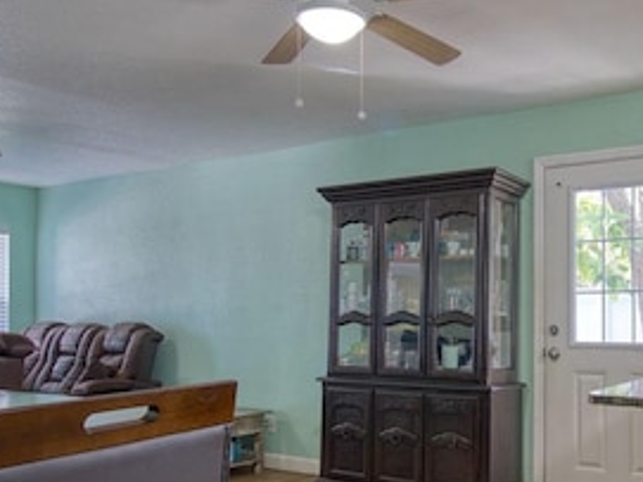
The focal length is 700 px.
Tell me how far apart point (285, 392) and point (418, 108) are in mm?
2341

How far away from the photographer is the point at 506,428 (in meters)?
3.89

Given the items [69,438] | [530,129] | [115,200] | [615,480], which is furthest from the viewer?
[115,200]

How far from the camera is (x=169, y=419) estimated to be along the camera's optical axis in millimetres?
1146

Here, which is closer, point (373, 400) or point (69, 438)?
point (69, 438)

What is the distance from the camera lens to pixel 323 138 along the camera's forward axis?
5269mm

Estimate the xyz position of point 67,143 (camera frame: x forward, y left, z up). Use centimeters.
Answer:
(588, 181, 69)

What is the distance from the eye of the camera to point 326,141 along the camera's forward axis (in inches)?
209

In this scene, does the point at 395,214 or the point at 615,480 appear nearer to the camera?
the point at 615,480

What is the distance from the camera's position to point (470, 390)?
3811mm

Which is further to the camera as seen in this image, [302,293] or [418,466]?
[302,293]

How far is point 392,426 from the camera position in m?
4.12

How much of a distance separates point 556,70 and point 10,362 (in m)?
3.42

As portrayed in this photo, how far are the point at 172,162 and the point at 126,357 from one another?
1632 millimetres

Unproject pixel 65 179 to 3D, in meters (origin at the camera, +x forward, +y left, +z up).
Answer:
(7.29, 2.27, 0.53)

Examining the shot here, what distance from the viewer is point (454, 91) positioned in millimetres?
4014

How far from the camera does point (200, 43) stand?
11.9 feet

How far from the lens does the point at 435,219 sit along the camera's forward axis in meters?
4.17

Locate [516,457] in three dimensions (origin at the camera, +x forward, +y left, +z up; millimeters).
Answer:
(3972, -1150, -1288)

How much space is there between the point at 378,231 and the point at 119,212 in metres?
3.24

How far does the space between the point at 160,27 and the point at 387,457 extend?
2.54 metres

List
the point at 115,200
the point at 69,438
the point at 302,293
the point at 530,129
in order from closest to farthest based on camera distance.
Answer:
the point at 69,438
the point at 530,129
the point at 302,293
the point at 115,200

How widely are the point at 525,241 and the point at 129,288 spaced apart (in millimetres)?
3876
